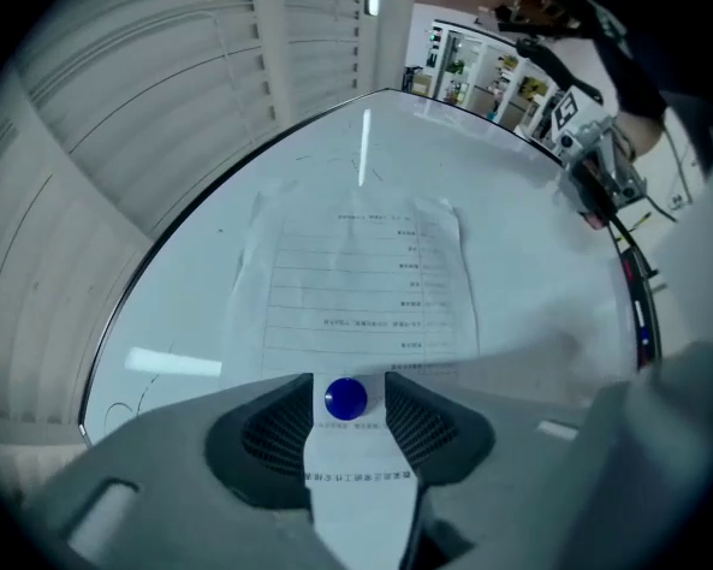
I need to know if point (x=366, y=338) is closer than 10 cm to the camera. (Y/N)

N.

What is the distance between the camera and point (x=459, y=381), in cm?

About 14 cm.

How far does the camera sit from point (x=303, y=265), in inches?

About 7 in.

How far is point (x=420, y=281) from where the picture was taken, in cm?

About 17 cm.

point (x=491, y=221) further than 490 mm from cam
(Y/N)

N.

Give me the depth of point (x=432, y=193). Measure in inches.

About 9 in.

